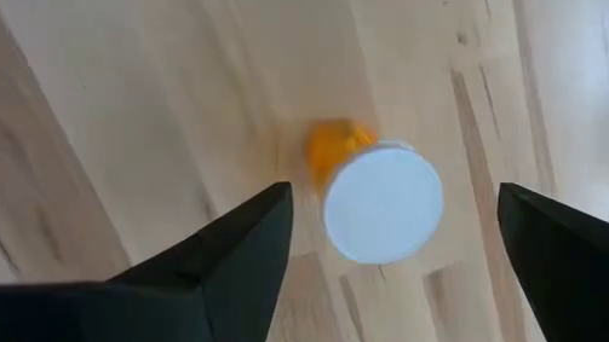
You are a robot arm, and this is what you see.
<question>With the gripper opened to 5.7 cm, will the amber bottle @ (375,196) fit between the fingers?</question>
<answer>yes</answer>
<question>For this image, determine the depth of the amber bottle @ (375,196). Answer in cm.</question>
<answer>13.8 cm</answer>
